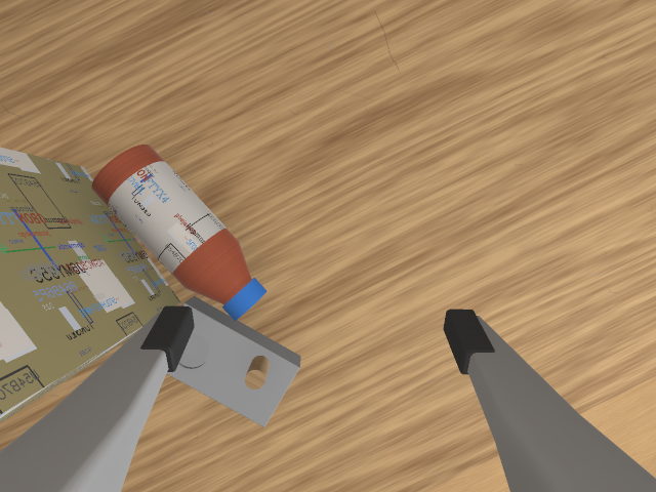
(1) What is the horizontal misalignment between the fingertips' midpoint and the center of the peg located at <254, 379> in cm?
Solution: Around 8 cm
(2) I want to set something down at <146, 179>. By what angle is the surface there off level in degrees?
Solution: Around 27°
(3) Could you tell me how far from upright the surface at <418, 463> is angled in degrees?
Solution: Around 90°
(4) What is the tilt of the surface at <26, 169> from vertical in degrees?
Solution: Around 0°
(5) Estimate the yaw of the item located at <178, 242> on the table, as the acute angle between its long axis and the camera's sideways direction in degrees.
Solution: Around 48°
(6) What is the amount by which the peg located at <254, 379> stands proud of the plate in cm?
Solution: Around 3 cm
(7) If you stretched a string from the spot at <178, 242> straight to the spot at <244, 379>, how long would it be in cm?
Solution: Around 11 cm
